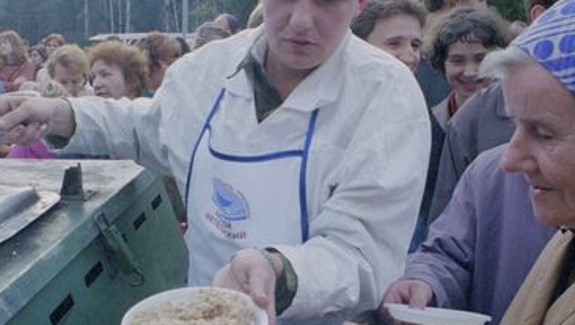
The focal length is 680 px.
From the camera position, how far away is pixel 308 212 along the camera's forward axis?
7.51 feet

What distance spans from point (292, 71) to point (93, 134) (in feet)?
3.10

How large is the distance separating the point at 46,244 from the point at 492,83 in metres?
2.63

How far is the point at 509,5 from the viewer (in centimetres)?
2026

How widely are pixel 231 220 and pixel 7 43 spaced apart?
8.64m

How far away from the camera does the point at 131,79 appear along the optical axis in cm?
543

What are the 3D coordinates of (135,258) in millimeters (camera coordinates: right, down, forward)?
(-606, 383, 2676)

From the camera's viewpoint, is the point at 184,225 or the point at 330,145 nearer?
the point at 330,145

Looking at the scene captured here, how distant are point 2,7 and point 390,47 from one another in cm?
1750

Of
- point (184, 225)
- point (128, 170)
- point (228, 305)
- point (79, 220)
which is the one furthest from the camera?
point (184, 225)

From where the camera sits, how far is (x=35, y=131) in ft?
8.82

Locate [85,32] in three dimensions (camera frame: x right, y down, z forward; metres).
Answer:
(-9.16, -5.91, 30.41)

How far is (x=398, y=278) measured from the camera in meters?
2.45

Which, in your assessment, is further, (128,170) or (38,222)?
(128,170)

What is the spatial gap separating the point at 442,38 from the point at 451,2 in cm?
99

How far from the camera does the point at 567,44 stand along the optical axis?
4.78 feet

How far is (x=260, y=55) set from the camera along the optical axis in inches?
100.0

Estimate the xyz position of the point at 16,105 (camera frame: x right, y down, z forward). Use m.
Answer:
(-1.09, -0.23, 2.69)

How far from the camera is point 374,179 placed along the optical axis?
216 centimetres

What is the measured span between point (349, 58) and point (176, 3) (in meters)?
35.6

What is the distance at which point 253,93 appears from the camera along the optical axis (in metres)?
2.46

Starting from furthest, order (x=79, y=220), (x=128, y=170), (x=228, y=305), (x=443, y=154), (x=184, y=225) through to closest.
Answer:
(x=184, y=225) → (x=443, y=154) → (x=128, y=170) → (x=79, y=220) → (x=228, y=305)

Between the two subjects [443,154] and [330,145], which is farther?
[443,154]
